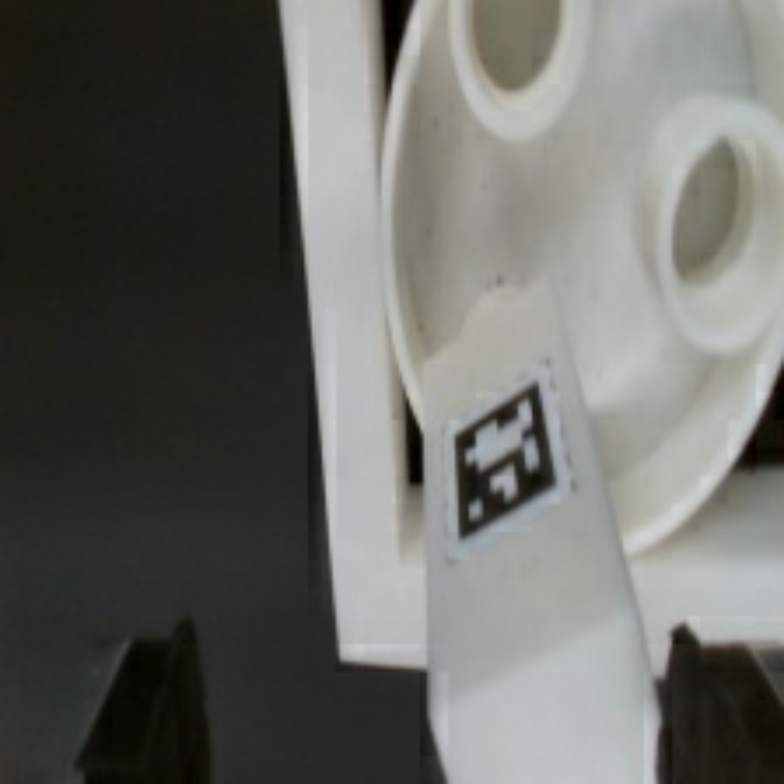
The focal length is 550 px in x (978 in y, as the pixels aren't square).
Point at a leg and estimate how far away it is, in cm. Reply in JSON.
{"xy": [519, 526], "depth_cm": 10.3}
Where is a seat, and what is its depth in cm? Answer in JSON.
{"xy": [596, 211], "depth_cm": 15.1}
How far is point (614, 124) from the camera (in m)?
0.147
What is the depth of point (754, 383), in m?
0.134
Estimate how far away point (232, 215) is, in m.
0.175
